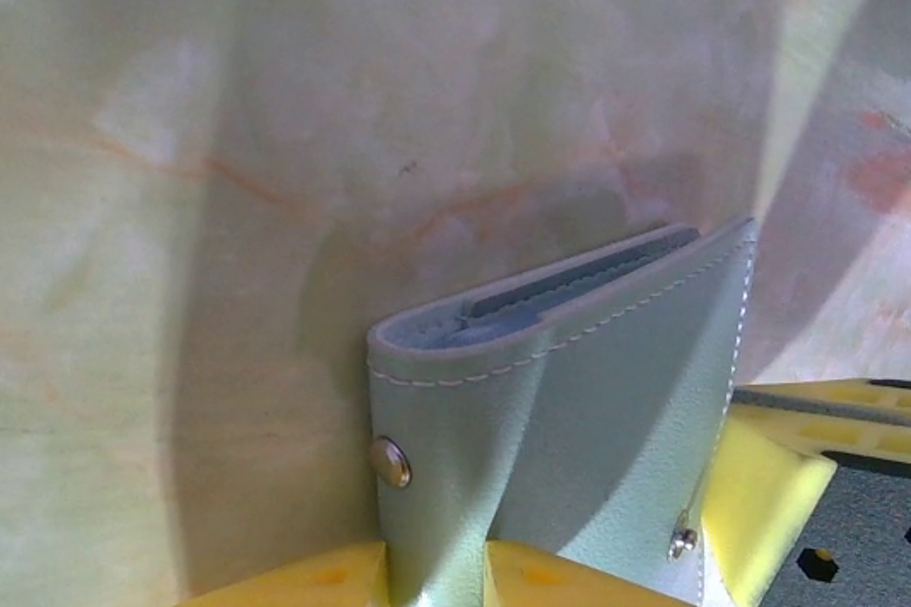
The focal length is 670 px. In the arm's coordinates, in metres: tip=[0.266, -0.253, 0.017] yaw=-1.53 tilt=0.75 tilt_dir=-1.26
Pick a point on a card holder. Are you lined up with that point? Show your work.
Card holder: at (597, 409)
Spot straight below the gripper: (433, 532)
Error right in the image ≈ 0.025 m
Error up in the image ≈ 0.015 m
Image right, in the arm's axes = (cos(yaw), sin(yaw)) = (cos(-1.53), sin(-1.53)) = (0.041, -0.999)
Image up, in the arm's axes = (-sin(yaw), cos(yaw)) = (0.999, 0.041)
Move = error right × image right + error up × image up = 0.025 × (0.041, -0.999) + 0.015 × (0.999, 0.041) = (0.016, -0.024) m
Target = tip + move = (0.266, -0.253) + (0.016, -0.024) = (0.282, -0.277) m
Length of the move = √(0.016² + (-0.024)²) = 0.029 m
Lined up (within 0.02 m)? 0.029 ≥ 0.02, so no
